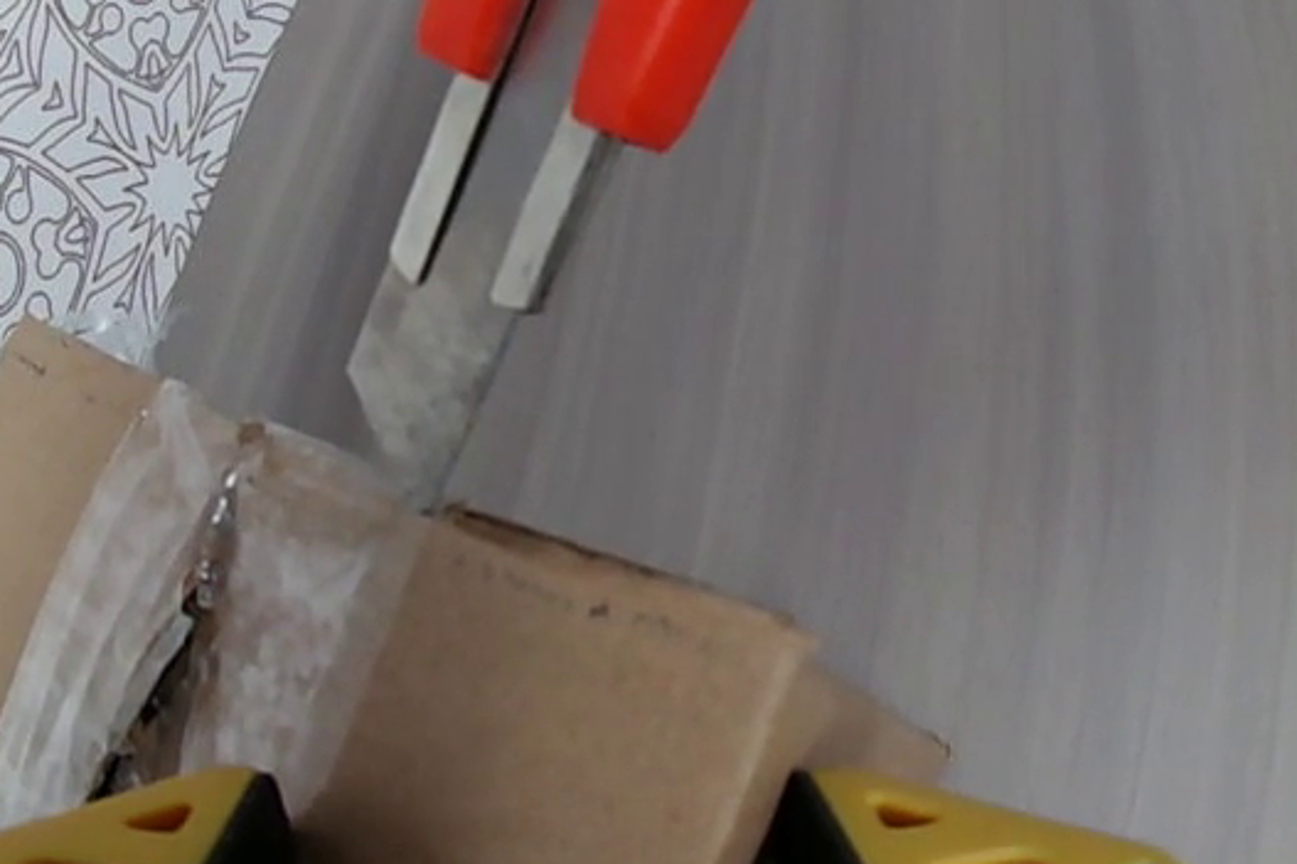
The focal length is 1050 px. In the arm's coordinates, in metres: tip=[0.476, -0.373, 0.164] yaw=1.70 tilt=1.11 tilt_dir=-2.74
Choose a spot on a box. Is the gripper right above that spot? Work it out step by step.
Box: pixel (532, 742)
Going straight down, the gripper lands at: (543, 830)
Error right in the picture ≈ 0.006 m
Error up in the picture ≈ 0.007 m
Picture right, in the arm's axes = (cos(yaw), sin(yaw)) = (cos(1.70), sin(1.70)) = (-0.129, 0.992)
Picture up, in the arm's axes = (-sin(yaw), cos(yaw)) = (-0.992, -0.129)
Move = error right × picture right + error up × picture up = 0.006 × (-0.129, 0.992) + 0.007 × (-0.992, -0.129) = (-0.008, 0.005) m
Goal = tip + move = (0.476, -0.373) + (-0.008, 0.005) = (0.468, -0.368) m
Length of the move = √((-0.008)² + 0.005²) = 0.009 m
Lined up (within 0.02 m)? 0.009 < 0.02, so yes
